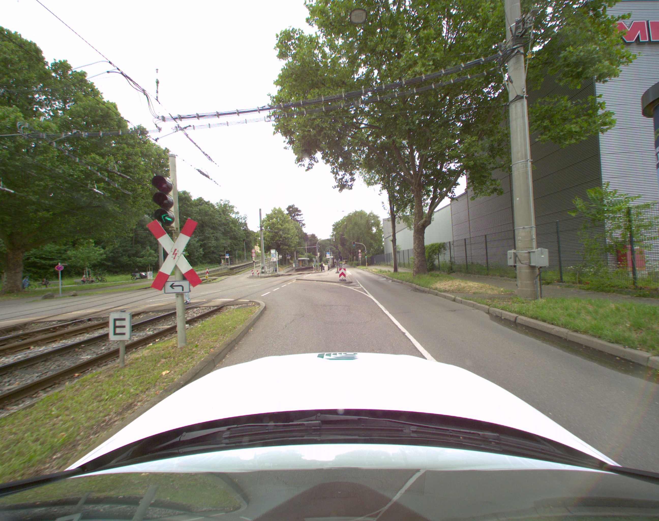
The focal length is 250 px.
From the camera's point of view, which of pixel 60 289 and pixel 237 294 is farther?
pixel 60 289

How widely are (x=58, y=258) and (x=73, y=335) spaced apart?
4939cm

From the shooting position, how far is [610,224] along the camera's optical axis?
8.12m

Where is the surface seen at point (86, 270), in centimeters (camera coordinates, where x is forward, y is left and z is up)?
(3699, 3710, -174)

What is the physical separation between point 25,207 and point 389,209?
32.1 m

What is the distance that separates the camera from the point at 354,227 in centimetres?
6508

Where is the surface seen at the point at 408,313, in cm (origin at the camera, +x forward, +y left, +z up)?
(724, -219, -159)

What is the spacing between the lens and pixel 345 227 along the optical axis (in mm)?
73488

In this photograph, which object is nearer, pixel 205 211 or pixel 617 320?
pixel 617 320

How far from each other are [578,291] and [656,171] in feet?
19.7

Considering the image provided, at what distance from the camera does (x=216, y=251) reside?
66.5 metres

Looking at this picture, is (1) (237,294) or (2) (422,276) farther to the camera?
(2) (422,276)

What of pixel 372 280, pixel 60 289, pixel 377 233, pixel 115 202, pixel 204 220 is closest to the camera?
pixel 372 280

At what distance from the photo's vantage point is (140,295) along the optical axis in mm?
17200

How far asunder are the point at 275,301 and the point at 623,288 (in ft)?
38.7

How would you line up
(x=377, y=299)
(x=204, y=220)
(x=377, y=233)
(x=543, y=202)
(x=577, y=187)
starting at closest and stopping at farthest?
(x=377, y=299)
(x=577, y=187)
(x=543, y=202)
(x=204, y=220)
(x=377, y=233)

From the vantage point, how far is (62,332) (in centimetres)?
784

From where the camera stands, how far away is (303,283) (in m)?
18.6

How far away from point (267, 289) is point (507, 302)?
12.2 metres

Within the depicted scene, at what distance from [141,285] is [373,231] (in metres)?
54.0

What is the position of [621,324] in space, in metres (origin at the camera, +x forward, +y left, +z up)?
(4.64, -5.40, -1.21)

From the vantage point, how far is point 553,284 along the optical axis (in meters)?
10.2

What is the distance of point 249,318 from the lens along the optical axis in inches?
258
